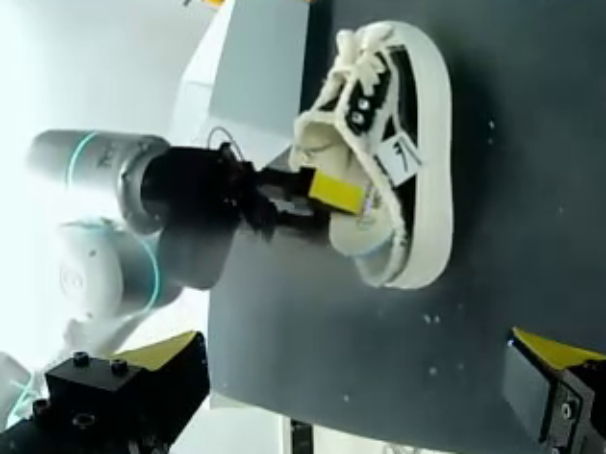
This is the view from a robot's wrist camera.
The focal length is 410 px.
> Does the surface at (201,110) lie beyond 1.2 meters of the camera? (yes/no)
no
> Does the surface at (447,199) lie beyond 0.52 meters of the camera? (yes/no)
no
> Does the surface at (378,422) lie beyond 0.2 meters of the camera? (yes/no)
yes
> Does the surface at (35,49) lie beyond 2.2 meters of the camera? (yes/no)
no
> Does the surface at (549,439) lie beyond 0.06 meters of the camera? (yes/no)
yes
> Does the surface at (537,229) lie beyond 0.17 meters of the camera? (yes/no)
yes
